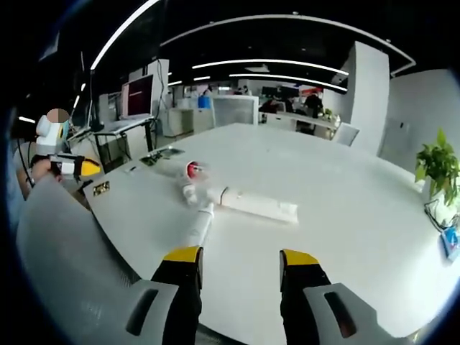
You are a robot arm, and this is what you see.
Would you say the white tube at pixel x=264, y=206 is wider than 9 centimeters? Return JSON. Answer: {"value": false}
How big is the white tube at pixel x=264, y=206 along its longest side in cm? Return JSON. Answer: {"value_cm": 18}
